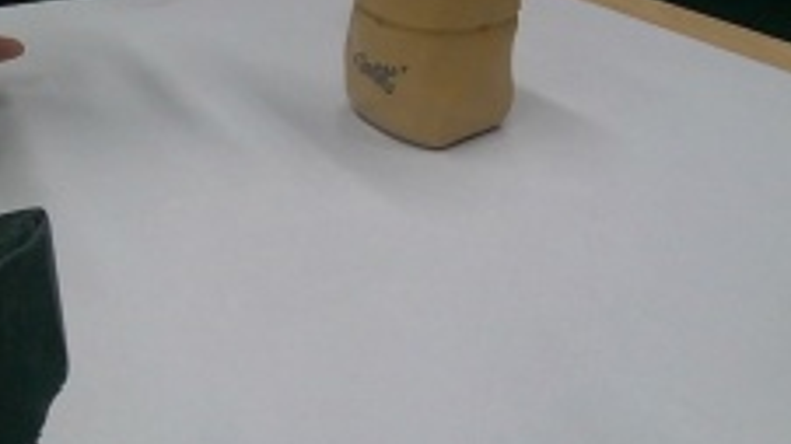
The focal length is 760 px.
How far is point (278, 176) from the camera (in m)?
0.333
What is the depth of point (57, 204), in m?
0.313
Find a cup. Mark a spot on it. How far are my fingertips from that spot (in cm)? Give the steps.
Where the fingertips would meet: at (423, 225), depth ≈ 11.2 cm
Cup: at (428, 50), depth ≈ 33.3 cm
Forward = object depth - fingertip depth = 33.3 - 11.2 = 22.1 cm
Right of the fingertips ≈ 2.0 cm
Down from the fingertips ≈ -6.4 cm
Total distance = sqrt(forward^2 + right^2 + down^2) = sqrt(22.1^2 + 2.0^2 + (-6.4)^2) = 23.1 cm
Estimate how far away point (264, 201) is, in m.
0.316
